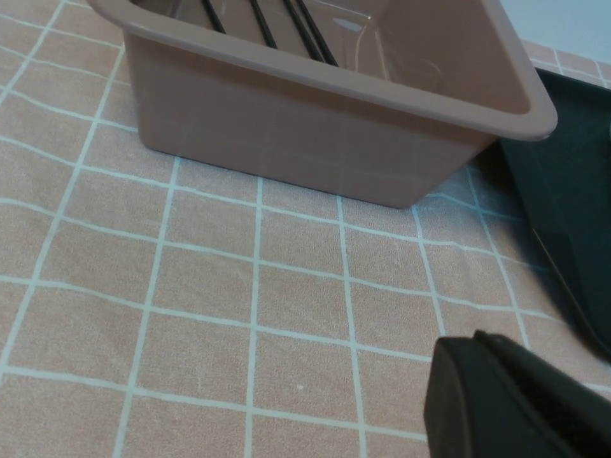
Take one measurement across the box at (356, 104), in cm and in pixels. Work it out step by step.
Real span ≈ 20.5 cm
Edges: (135, 104), (552, 104)
Span in pixels = 552 - 135 = 417 px
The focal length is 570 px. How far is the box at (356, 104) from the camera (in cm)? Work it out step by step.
Distance from the camera = focal length · real span / span in pixels = 570 · 20.5 / 417 = 28.0 cm
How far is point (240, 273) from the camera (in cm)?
27.1
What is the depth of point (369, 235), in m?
0.31
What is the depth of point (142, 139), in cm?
30.4
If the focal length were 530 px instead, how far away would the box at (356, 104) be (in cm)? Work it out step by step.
Distance from the camera = focal length · real span / span in pixels = 530 · 20.5 / 417 = 26.1 cm
